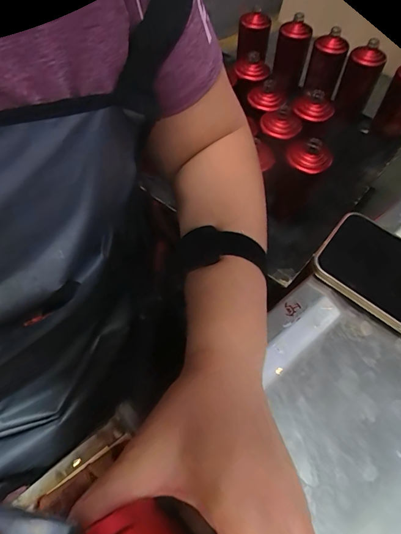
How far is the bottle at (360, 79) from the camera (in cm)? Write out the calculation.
Endpoints: (377, 38), (340, 117)
Actual span ≈ 21.4 cm
Apparent span = √((377 - 340)² + (117 - 38)²) = 87 px
Focal length ≈ 350 px
Depth = focal length × actual span / apparent span = 350 × 21.4 / 87 = 86.1 cm
